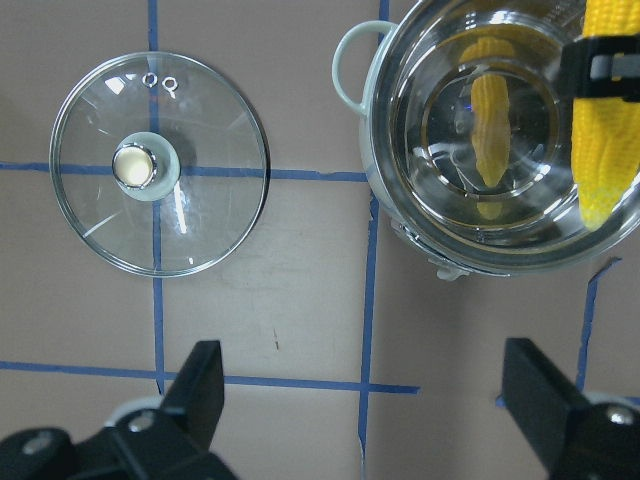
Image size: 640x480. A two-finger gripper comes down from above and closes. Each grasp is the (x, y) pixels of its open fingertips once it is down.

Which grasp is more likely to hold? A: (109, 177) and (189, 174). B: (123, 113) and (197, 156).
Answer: A

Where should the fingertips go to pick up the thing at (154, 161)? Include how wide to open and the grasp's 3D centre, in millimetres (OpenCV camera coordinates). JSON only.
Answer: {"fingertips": [[109, 166], [191, 171]], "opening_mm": 84, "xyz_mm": [-179, -70, 470]}

